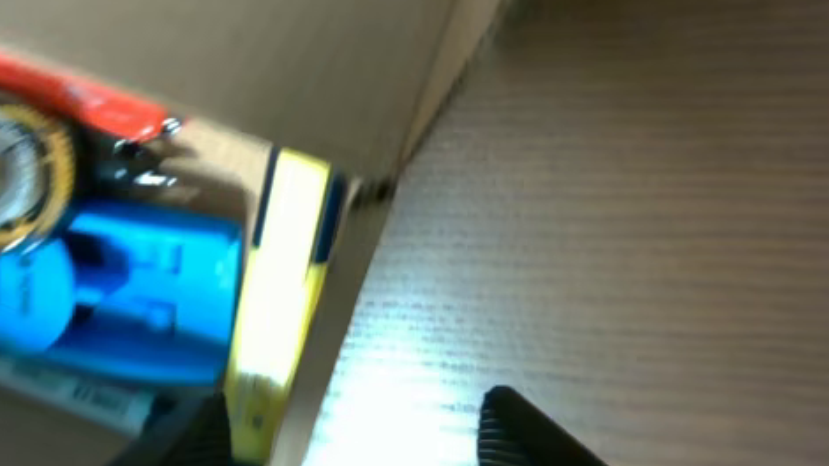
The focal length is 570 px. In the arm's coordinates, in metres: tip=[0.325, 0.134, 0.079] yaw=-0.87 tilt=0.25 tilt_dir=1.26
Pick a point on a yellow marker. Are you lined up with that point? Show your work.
Yellow marker: pixel (306, 189)
Going straight down, the gripper lands at: (388, 270)
Gap right in the picture ≈ -0.022 m
Gap up in the picture ≈ 0.029 m
Picture right, in the arm's axes = (cos(yaw), sin(yaw)) = (cos(-0.87), sin(-0.87)) = (0.645, -0.764)
Picture up, in the arm's axes = (-sin(yaw), cos(yaw)) = (0.764, 0.645)
Move = gap right · picture right + gap up · picture up = -0.022 · (0.645, -0.764) + 0.029 · (0.764, 0.645) = (0.008, 0.036) m
Goal = tip + move = (0.325, 0.134) + (0.008, 0.036) = (0.333, 0.170) m
Length of the move = √(0.008² + 0.036²) = 0.037 m
Lined up (within 0.02 m)? 0.037 ≥ 0.02, so no
